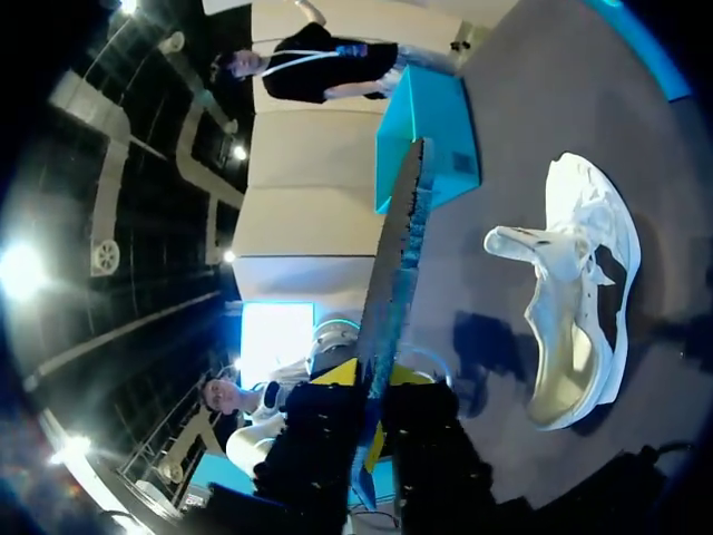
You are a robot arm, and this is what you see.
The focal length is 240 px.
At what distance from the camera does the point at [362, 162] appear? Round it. Around 203 cm
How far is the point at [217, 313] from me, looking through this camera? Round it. Around 443 cm
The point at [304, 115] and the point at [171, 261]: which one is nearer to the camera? The point at [304, 115]
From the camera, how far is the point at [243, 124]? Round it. Around 372 cm
